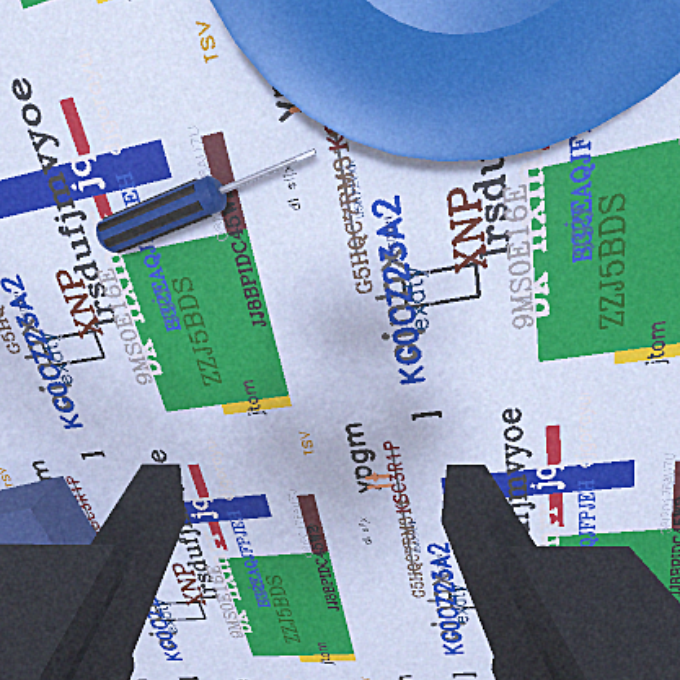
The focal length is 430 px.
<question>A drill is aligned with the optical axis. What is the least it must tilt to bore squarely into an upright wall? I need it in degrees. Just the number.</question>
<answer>68</answer>
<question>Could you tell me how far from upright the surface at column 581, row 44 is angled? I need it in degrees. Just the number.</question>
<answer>76</answer>
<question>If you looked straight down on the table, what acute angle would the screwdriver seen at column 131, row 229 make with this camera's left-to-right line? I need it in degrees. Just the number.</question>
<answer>19</answer>
